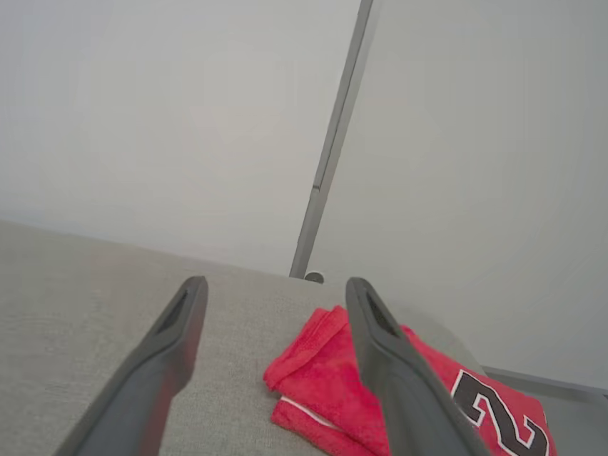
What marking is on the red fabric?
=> A black number 2 outlined in white
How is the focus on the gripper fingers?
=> The gripper fingers look blurry and out of focus.
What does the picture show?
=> A folded red cloth item with a number on it lies on a grey surface in front of a pale wall or panels, with two dark gripper fingers in the foreground.
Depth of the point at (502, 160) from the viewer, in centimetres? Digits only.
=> 68.9
